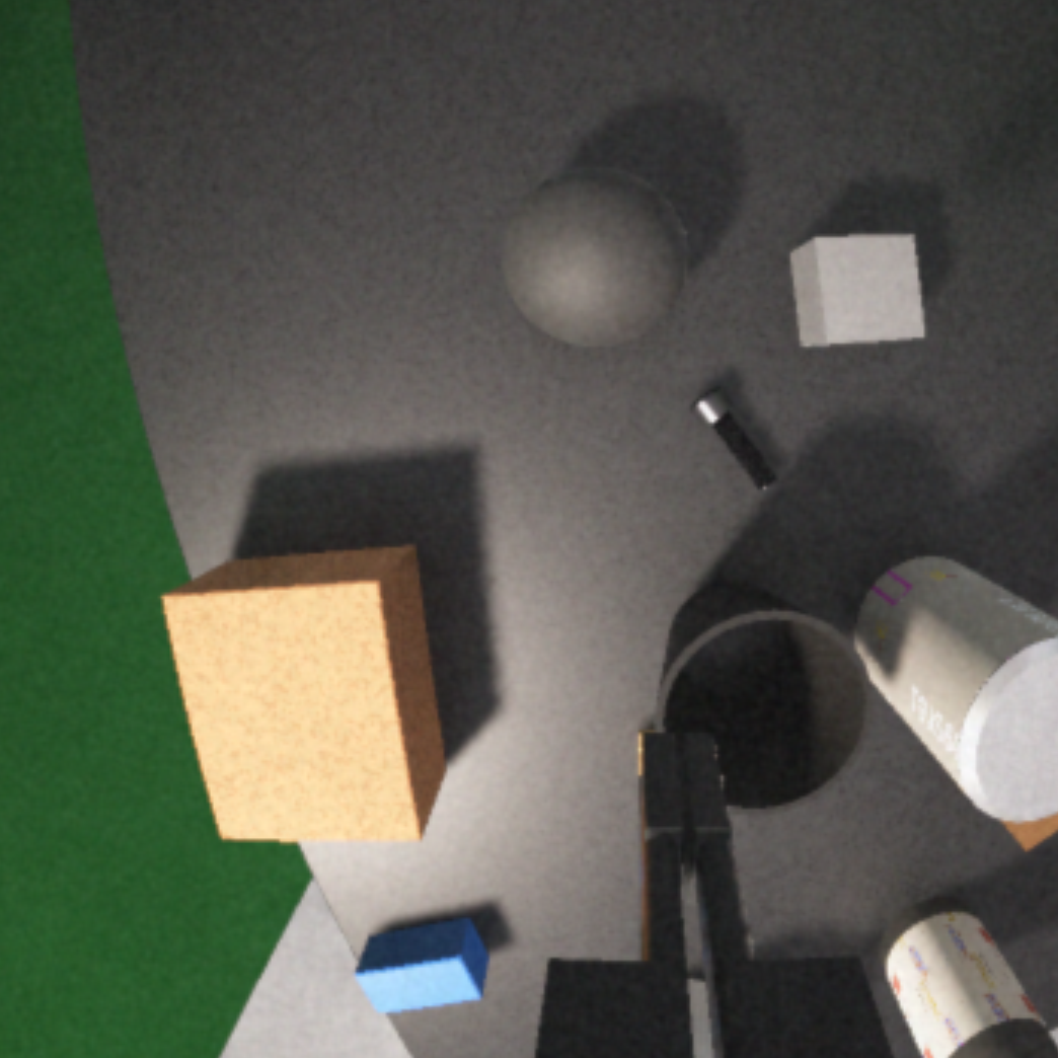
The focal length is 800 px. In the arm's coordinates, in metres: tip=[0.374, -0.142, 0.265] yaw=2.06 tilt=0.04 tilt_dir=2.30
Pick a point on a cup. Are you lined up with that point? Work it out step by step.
Cup: at (764, 694)
Going straight down, the gripper lands at: (635, 555)
Offset right in the picture ≈ 0.057 m
Offset up in the picture ≈ -0.057 m
Picture right, in the arm's axes = (cos(yaw), sin(yaw)) = (cos(2.06), sin(2.06)) = (-0.470, 0.883)
Picture up, in the arm's axes = (-sin(yaw), cos(yaw)) = (-0.883, -0.470)
Move = offset right × picture right + offset up × picture up = 0.057 × (-0.470, 0.883) + (-0.057) × (-0.883, -0.470) = (0.024, 0.077) m
New position = tip + move = (0.374, -0.142) + (0.024, 0.077) = (0.398, -0.065) m
Length of the move = √(0.024² + 0.077²) = 0.081 m
Lined up (within 0.02 m)? 0.081 ≥ 0.02, so no
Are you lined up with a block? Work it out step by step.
Block: at (424, 965)
Going straight down, the gripper lands at: (635, 555)
Offset right in the picture ≈ -0.098 m
Offset up in the picture ≈ -0.194 m
Picture right, in the arm's axes = (cos(yaw), sin(yaw)) = (cos(2.06), sin(2.06)) = (-0.470, 0.883)
Picture up, in the arm's axes = (-sin(yaw), cos(yaw)) = (-0.883, -0.470)
Move = offset right × picture right + offset up × picture up = -0.098 × (-0.470, 0.883) + (-0.194) × (-0.883, -0.470) = (0.217, 0.005) m
New position = tip + move = (0.374, -0.142) + (0.217, 0.005) = (0.591, -0.137) m
Length of the move = √(0.217² + 0.005²) = 0.217 m
Lined up (within 0.02 m)? 0.217 ≥ 0.02, so no
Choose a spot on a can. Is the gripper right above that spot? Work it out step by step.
Can: at (992, 685)
Going straight down, the gripper lands at: (635, 555)
Offset right in the picture ≈ 0.104 m
Offset up in the picture ≈ -0.013 m
Picture right, in the arm's axes = (cos(yaw), sin(yaw)) = (cos(2.06), sin(2.06)) = (-0.470, 0.883)
Picture up, in the arm's axes = (-sin(yaw), cos(yaw)) = (-0.883, -0.470)
Move = offset right × picture right + offset up × picture up = 0.104 × (-0.470, 0.883) + (-0.013) × (-0.883, -0.470) = (-0.037, 0.098) m
New position = tip + move = (0.374, -0.142) + (-0.037, 0.098) = (0.337, -0.044) m
Length of the move = √((-0.037)² + 0.098²) = 0.105 m
Lined up (within 0.02 m)? 0.105 ≥ 0.02, so no
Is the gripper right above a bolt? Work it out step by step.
Bolt: at (734, 436)
Going straight down, the gripper lands at: (635, 555)
Offset right in the picture ≈ 0.038 m
Offset up in the picture ≈ 0.051 m
Picture right, in the arm's axes = (cos(yaw), sin(yaw)) = (cos(2.06), sin(2.06)) = (-0.470, 0.883)
Picture up, in the arm's axes = (-sin(yaw), cos(yaw)) = (-0.883, -0.470)
Move = offset right × picture right + offset up × picture up = 0.038 × (-0.470, 0.883) + 0.051 × (-0.883, -0.470) = (-0.063, 0.010) m
New position = tip + move = (0.374, -0.142) + (-0.063, 0.010) = (0.311, -0.132) m
Length of the move = √((-0.063)² + 0.010²) = 0.064 m
Lined up (within 0.02 m)? 0.064 ≥ 0.02, so no
